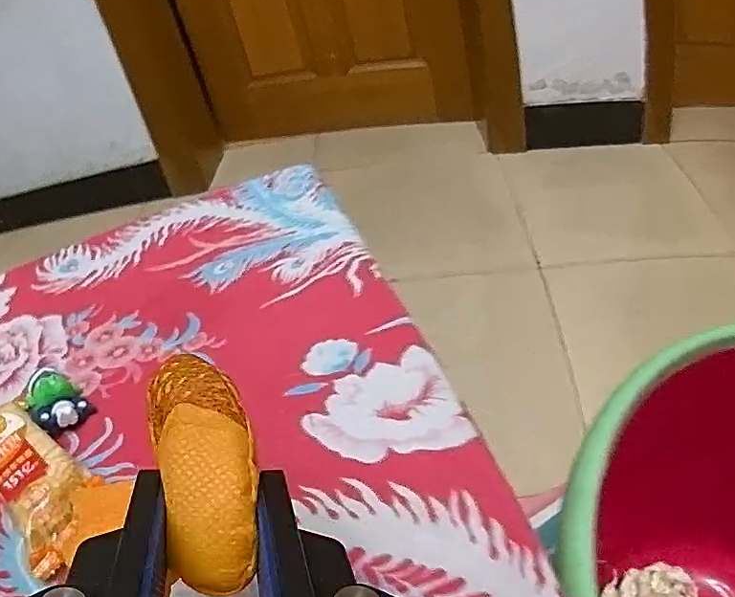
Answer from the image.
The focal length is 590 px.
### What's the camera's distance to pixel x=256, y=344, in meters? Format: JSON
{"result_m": 0.289}

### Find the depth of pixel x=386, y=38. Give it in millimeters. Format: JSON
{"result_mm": 1547}

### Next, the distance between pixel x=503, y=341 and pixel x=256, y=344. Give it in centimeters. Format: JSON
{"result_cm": 80.2}

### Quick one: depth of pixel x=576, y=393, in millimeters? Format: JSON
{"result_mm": 923}

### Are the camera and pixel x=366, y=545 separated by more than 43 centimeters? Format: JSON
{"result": false}

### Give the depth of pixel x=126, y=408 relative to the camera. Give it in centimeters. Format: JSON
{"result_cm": 26.7}

